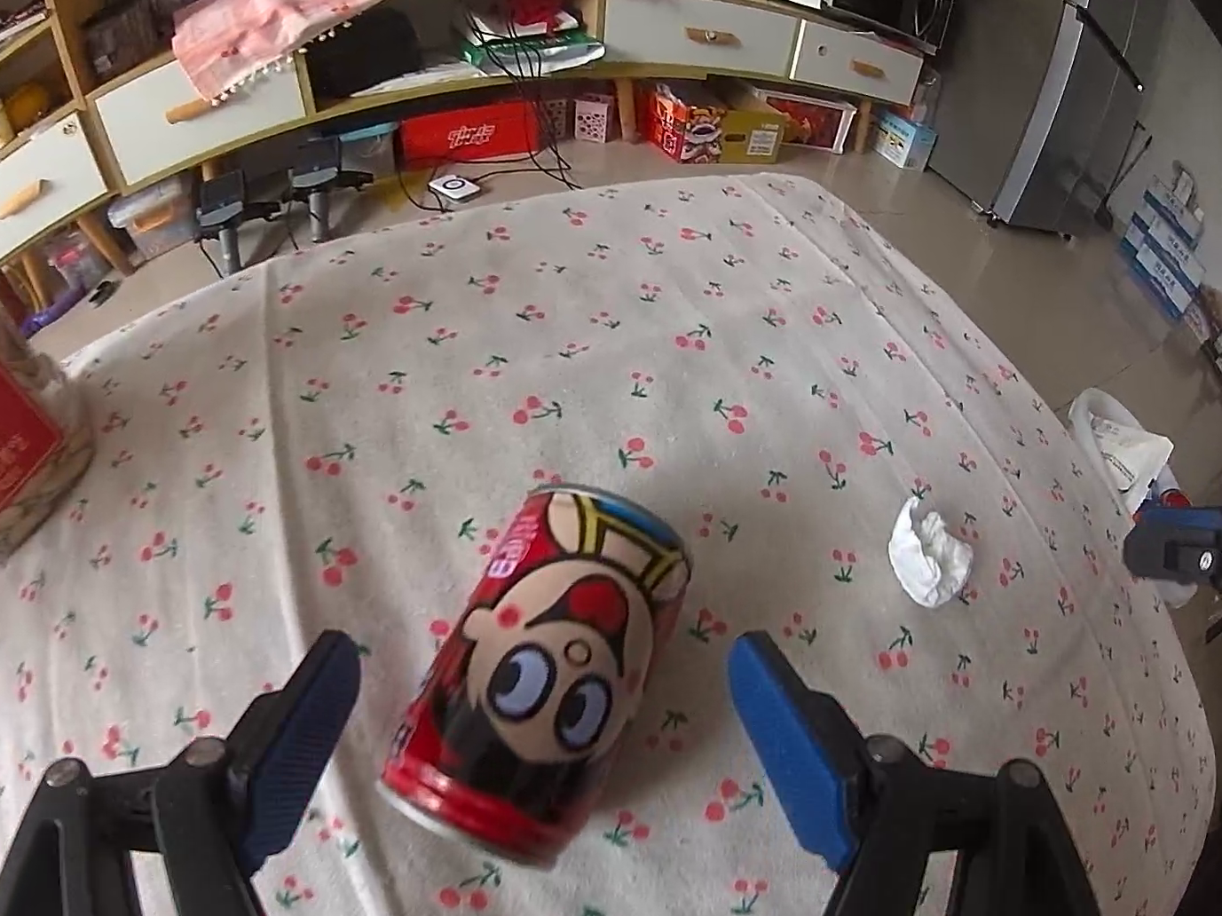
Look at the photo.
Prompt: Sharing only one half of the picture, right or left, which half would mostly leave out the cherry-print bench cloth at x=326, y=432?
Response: right

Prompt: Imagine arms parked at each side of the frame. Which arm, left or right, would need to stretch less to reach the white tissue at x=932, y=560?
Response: right

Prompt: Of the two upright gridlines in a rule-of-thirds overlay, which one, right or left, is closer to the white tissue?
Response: right

